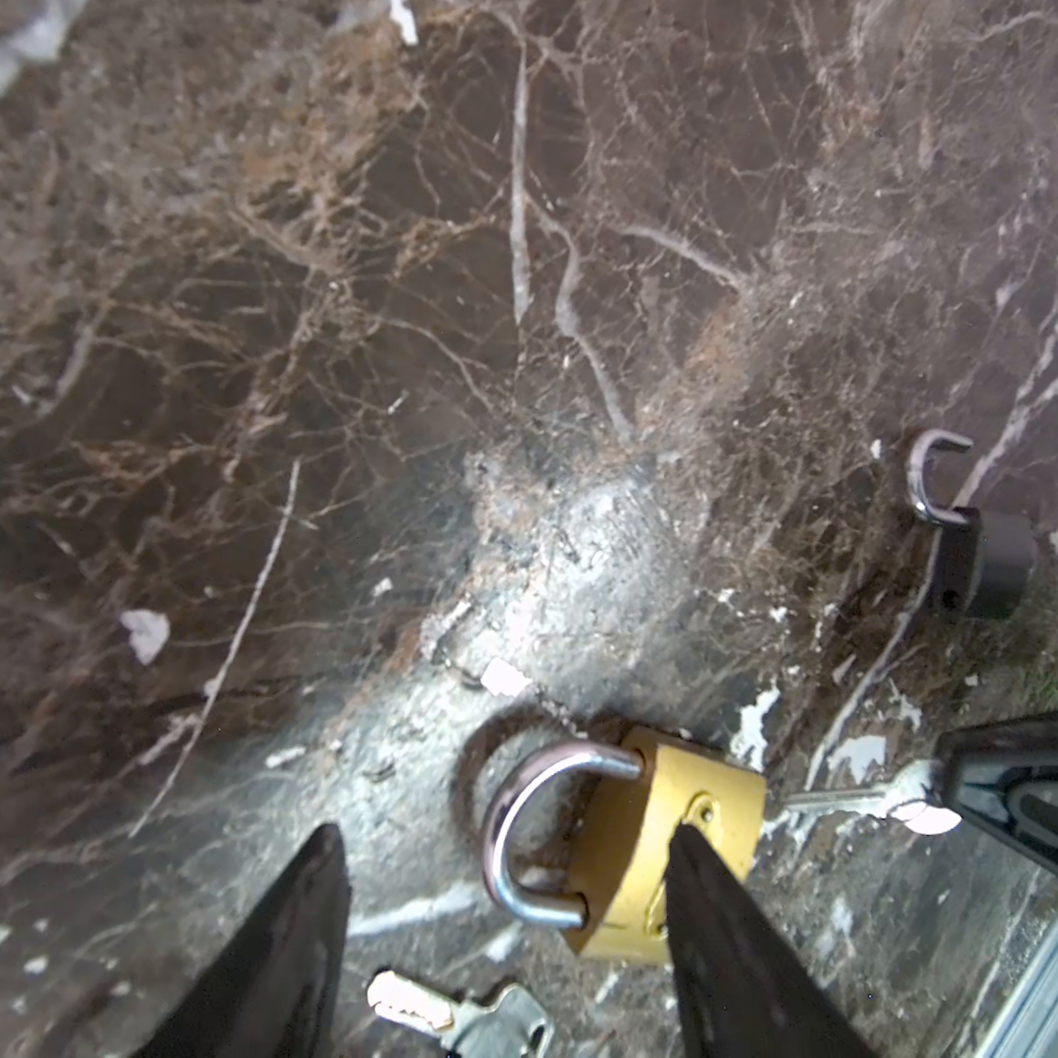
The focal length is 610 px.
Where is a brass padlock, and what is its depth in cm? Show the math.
Location: (668, 786)
Edges: (570, 947), (666, 736)
Size in the image = √((666 - 570)² + (947 - 736)²) = 232 px
Physical size ≈ 5.0 cm
Distance = focal length × physical size / size in the image = 610 × 5.0 / 232 = 13.1 cm
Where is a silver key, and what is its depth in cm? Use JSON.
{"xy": [498, 1025], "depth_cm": 14.5}
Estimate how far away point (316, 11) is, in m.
0.10
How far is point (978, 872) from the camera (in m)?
0.24
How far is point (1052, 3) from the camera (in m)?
0.17
